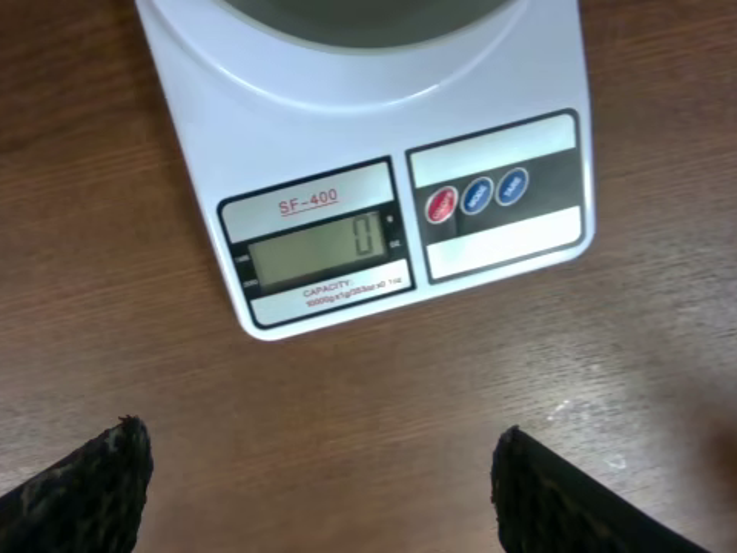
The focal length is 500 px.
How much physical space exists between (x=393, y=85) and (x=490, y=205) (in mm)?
61

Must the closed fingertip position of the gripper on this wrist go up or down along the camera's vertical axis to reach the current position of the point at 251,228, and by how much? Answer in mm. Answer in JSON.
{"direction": "up", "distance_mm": 52}

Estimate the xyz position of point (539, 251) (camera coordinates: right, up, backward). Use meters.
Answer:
(0.070, 0.010, -0.212)

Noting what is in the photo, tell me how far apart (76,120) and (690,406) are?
312 mm

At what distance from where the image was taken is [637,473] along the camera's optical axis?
263 mm

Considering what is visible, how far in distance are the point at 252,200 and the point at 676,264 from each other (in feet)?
0.639

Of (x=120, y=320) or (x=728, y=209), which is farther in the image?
(x=728, y=209)

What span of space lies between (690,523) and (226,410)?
0.250 metres

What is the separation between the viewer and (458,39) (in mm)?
174

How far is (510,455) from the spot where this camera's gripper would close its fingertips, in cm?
3.5

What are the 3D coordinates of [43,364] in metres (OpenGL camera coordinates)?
(-0.143, -0.039, -0.208)

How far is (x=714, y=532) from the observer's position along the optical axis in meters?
0.278

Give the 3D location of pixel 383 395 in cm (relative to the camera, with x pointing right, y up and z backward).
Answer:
(0.6, -5.6, -23.4)

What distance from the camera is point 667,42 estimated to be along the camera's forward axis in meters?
0.217

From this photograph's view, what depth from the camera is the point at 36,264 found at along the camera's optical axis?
0.199 meters

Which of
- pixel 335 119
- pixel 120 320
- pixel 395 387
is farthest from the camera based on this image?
pixel 395 387

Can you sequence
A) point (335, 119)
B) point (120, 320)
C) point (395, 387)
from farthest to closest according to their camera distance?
1. point (395, 387)
2. point (120, 320)
3. point (335, 119)

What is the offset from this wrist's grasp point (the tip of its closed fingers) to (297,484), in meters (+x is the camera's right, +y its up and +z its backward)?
(-0.027, -0.067, -0.143)

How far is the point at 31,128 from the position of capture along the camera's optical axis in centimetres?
18.8

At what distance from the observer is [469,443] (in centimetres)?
24.6

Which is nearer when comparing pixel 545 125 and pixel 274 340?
pixel 545 125

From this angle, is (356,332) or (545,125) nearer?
(545,125)

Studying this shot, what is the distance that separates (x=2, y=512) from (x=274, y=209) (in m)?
0.141

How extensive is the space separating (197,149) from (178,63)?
2.9 centimetres

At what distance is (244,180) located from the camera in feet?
0.597

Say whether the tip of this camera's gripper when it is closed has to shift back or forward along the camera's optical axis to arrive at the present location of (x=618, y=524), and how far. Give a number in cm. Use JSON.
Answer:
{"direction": "back", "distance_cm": 2.8}

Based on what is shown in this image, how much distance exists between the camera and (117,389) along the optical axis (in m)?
0.216
